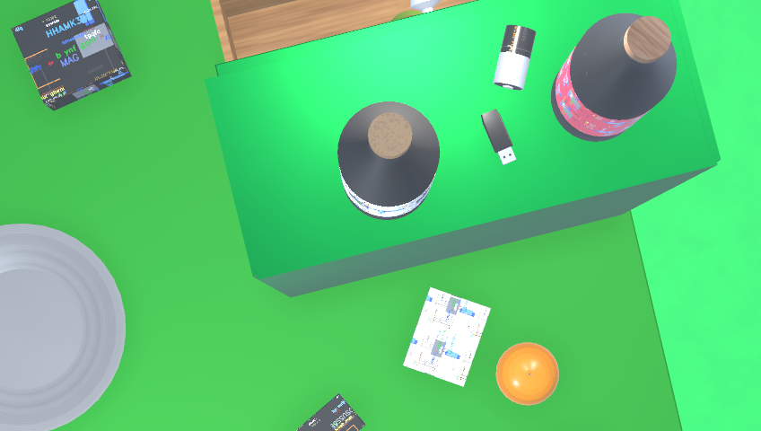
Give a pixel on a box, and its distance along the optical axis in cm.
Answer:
[446, 337], 211.3 cm

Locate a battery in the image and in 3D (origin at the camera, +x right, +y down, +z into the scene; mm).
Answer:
(514, 57), at (112, -132, 1525)

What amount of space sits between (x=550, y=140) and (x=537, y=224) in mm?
303

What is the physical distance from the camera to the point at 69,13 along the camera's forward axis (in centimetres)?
209.5

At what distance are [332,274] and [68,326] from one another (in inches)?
18.33

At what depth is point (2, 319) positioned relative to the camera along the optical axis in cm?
213.0

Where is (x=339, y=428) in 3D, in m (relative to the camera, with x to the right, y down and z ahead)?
(-0.047, 0.244, 2.099)

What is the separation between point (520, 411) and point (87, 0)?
688mm

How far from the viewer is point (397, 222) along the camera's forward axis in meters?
1.541

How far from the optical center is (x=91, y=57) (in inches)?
82.33

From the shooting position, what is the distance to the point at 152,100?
2.153 metres

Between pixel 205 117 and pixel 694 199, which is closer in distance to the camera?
pixel 205 117

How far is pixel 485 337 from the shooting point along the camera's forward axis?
2135mm

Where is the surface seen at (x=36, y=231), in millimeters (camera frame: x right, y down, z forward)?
(-398, 18, 2122)

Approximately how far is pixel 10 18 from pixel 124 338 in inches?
15.81

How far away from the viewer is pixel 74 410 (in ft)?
6.915

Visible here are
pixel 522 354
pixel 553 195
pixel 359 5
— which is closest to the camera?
pixel 553 195

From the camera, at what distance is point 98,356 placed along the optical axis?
2.119 metres

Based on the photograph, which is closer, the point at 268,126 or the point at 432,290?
the point at 268,126
